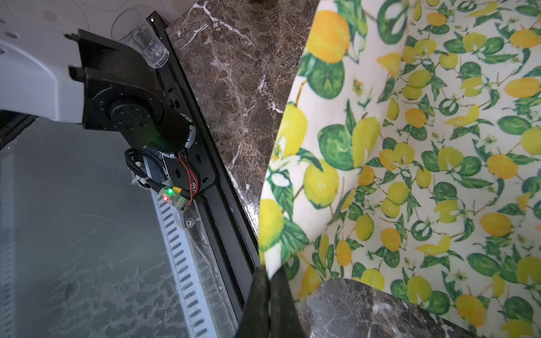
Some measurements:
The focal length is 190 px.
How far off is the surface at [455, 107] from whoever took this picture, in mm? Estimated at 216 mm.
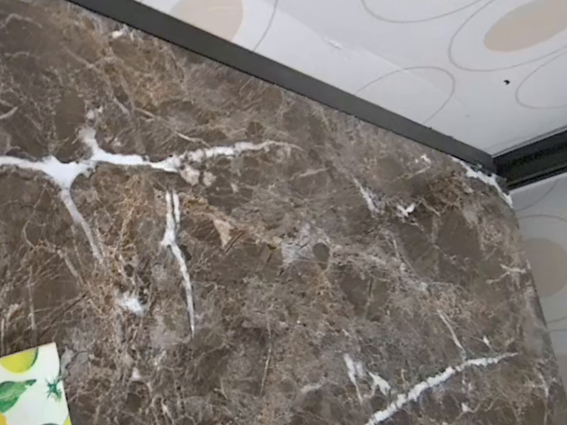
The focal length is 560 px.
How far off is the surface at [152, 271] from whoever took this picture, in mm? Estimated at 273 mm.
